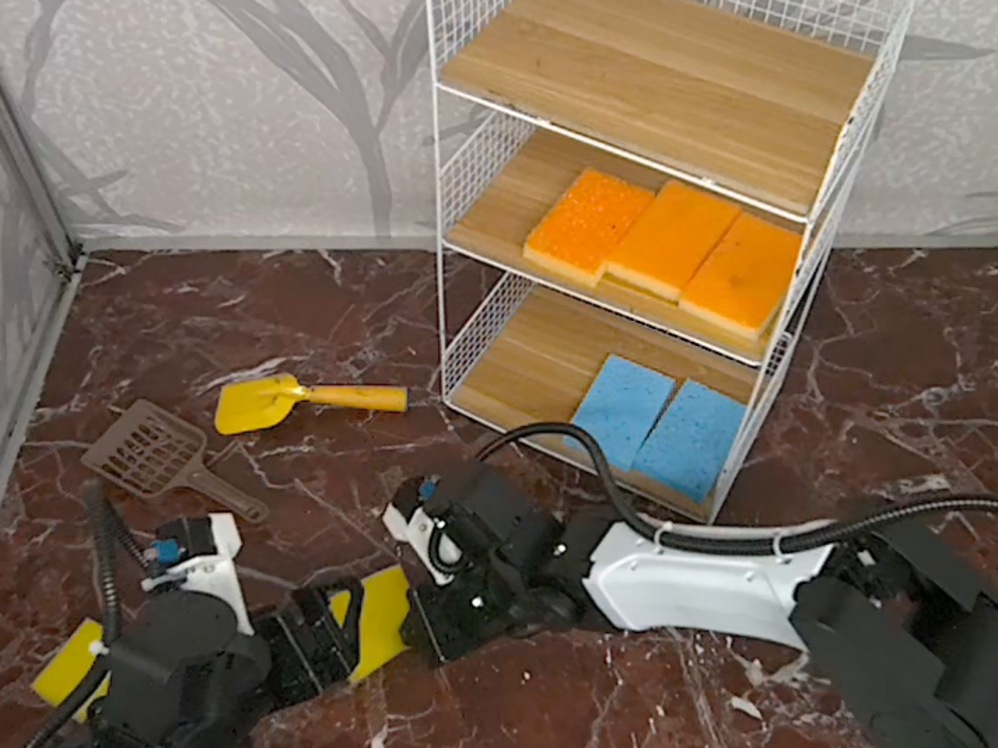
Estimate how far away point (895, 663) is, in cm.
51.4
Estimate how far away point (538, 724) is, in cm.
87.9
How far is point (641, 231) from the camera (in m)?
0.873
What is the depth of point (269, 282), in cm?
120.9
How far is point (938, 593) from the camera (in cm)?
54.2
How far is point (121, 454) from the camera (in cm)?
104.6
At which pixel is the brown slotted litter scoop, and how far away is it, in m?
(147, 447), 1.054 m
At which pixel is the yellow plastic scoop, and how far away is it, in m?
(255, 401), 1.077 m
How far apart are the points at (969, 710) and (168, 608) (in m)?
0.436
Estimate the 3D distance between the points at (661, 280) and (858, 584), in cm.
36.6
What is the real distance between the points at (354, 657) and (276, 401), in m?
0.414
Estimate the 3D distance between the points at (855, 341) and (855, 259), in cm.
12.5
